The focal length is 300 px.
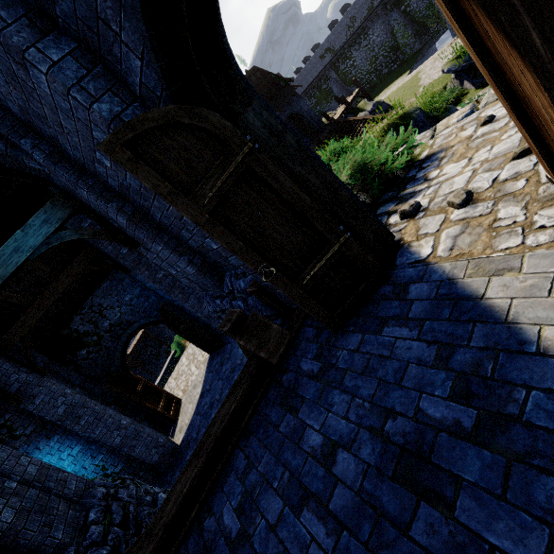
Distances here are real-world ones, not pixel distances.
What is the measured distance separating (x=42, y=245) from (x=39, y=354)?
8886mm

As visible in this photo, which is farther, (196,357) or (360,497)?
(196,357)

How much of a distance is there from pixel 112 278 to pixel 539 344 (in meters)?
14.9

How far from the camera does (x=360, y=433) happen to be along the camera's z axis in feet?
7.22

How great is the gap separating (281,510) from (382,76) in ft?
190

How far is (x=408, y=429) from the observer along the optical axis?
1945mm

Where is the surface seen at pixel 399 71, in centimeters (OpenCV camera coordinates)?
(1642, -2763, 4028)

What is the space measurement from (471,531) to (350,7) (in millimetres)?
55944

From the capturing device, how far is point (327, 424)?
8.17 ft

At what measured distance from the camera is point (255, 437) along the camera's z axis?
3133 mm

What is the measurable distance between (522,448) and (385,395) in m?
0.87

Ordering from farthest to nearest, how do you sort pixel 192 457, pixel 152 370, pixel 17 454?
pixel 152 370
pixel 17 454
pixel 192 457

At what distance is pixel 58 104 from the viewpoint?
278cm

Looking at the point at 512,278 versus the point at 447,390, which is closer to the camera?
the point at 447,390

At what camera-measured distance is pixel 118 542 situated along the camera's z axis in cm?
480

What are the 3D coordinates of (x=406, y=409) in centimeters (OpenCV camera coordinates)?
(87, 89, 204)

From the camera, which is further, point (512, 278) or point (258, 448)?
point (258, 448)

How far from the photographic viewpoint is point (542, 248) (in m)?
2.02

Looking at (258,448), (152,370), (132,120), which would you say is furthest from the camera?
(152,370)

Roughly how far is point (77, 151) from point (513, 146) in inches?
219

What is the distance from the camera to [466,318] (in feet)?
6.92

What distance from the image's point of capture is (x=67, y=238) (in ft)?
19.1

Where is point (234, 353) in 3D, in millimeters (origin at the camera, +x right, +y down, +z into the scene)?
(-1815, 3262, 13015)
